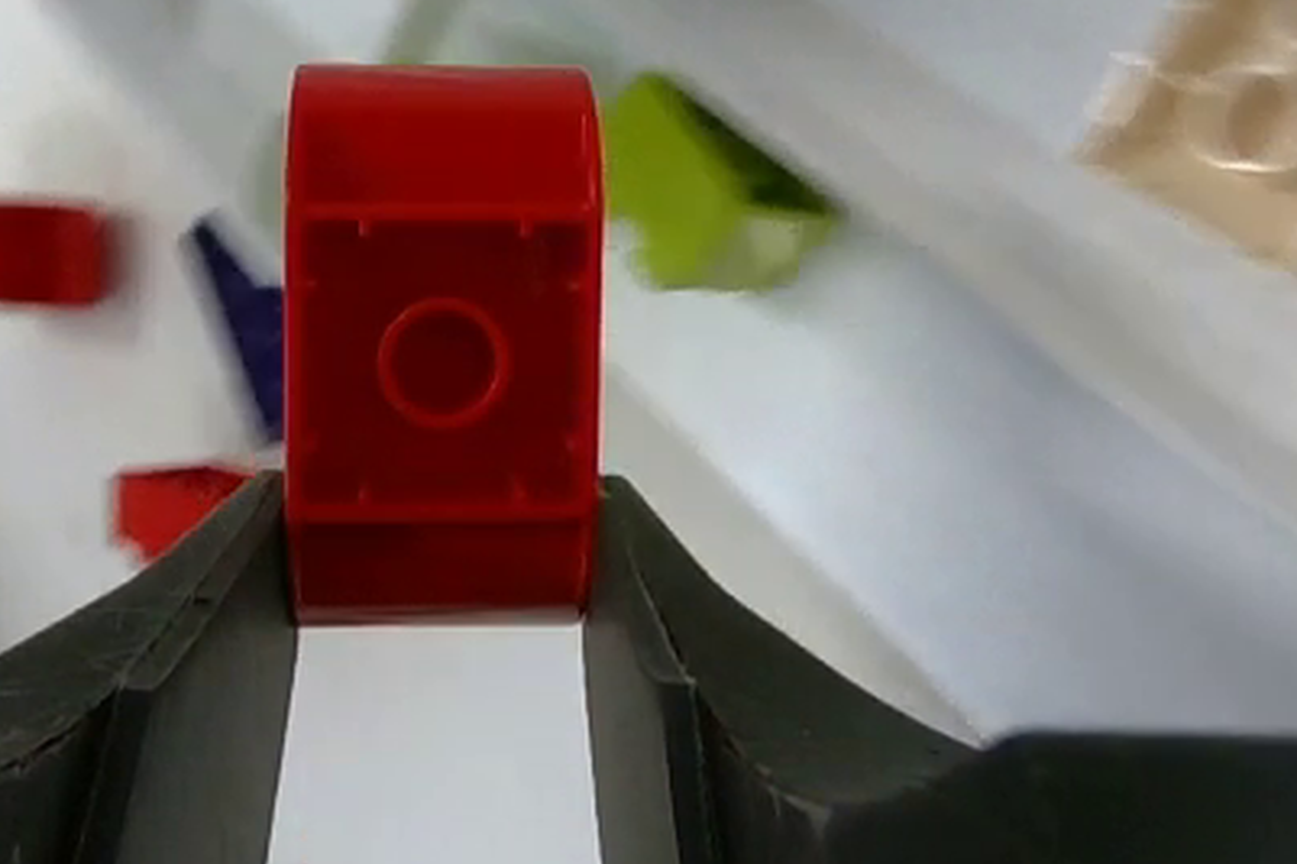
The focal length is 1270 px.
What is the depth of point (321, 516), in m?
0.124
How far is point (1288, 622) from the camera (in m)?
0.170
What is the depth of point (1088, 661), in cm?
18.8
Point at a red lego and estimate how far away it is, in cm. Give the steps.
Pixel: (444, 186)
Edges: (443, 69), (443, 616)
Span in pixels = 616 - 69 = 547 px
True span ≈ 5.4 cm
Depth = focal length · true span / span in pixels = 1270 · 5.4 / 547 = 12.5 cm
